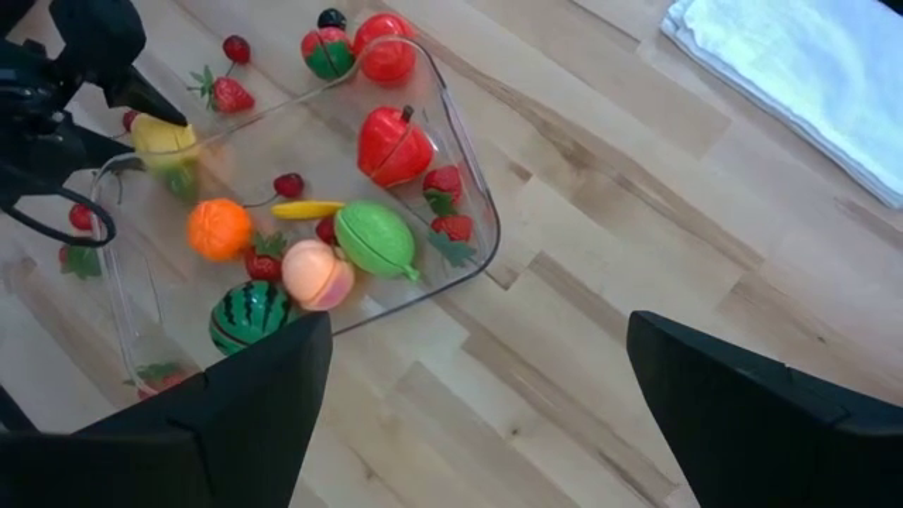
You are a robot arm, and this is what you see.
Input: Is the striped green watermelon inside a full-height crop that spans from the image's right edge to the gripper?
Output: no
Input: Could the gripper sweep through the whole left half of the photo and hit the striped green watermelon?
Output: yes
